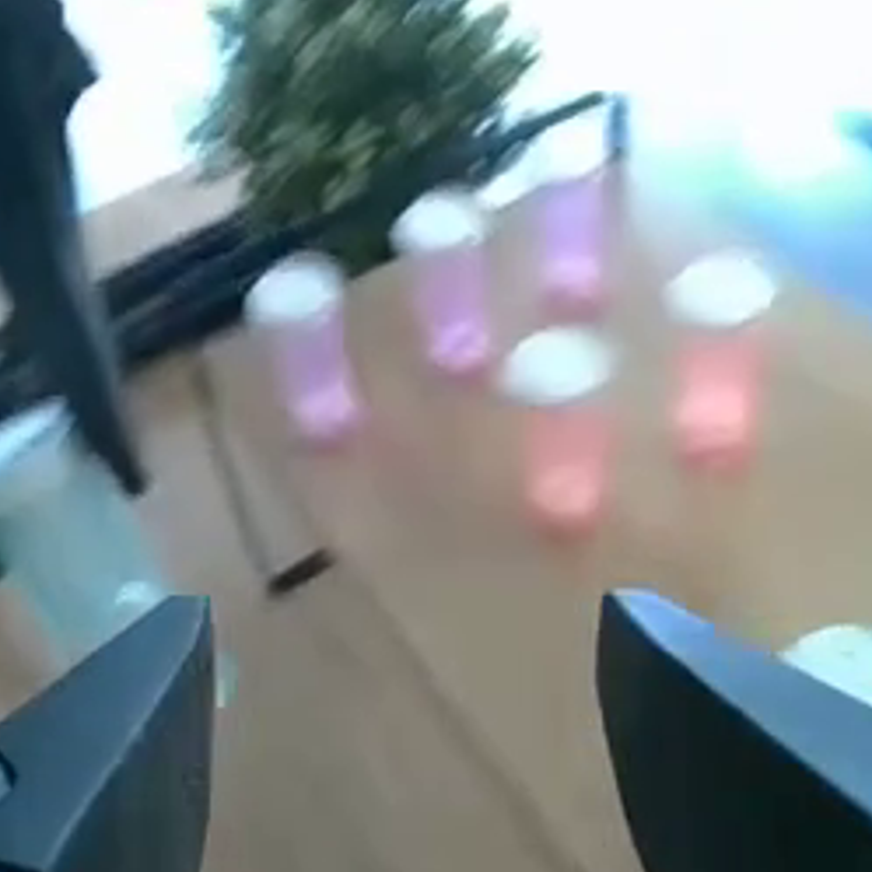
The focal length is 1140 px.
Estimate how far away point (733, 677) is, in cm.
8.5
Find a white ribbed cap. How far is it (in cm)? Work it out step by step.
Location: (555, 369)
Edges: (502, 365), (614, 365)
Size in the image = 614 - 502 = 112 px
True size ≈ 3.0 cm
Distance = focal length × true size / size in the image = 1140 × 3.0 / 112 = 30.5 cm
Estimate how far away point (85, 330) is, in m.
0.200
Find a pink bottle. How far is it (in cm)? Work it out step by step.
Location: (439, 236)
Edges: (437, 190), (447, 372)
Size in the image = √((447 - 437)² + (372 - 190)²) = 182 px
True size ≈ 6.3 cm
Distance = focal length × true size / size in the image = 1140 × 6.3 / 182 = 39.5 cm
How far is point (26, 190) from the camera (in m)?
0.194
